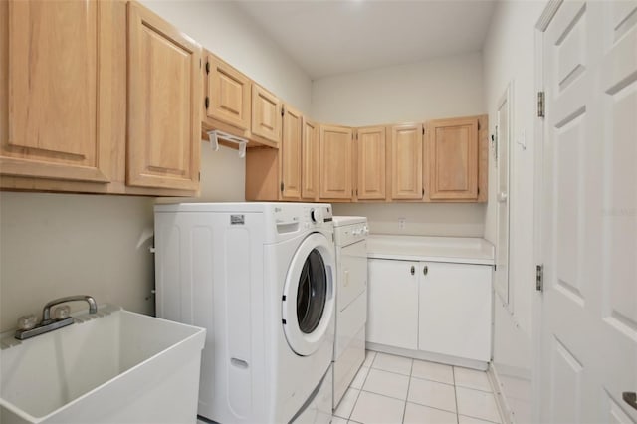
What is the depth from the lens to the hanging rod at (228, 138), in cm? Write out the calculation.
Edges: (206, 133), (247, 144)
Actual size parallel to the image plane ~ 26.8 cm
Apparent size = sqrt((247 - 206)**2 + (144 - 133)**2) = 42 px
Focal length ~ 280 px
Distance = focal length * actual size / apparent size = 280 * 26.8 / 42 = 178.7 cm
